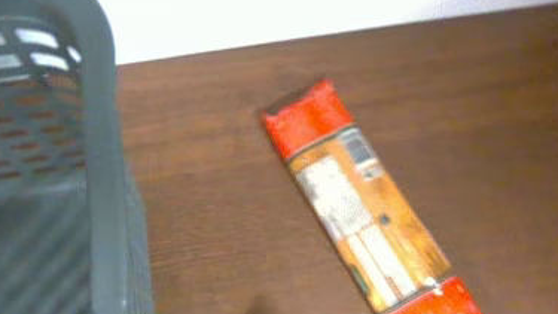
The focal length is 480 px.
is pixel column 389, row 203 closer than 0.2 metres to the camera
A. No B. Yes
A
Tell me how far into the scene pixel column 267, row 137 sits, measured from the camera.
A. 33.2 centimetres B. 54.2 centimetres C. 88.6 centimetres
B
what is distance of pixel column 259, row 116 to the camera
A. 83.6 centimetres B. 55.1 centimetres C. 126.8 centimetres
B
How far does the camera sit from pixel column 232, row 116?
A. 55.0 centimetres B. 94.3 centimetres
A
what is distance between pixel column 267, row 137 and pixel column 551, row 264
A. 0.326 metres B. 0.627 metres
A
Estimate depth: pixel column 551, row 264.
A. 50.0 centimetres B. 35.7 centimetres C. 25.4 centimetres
A
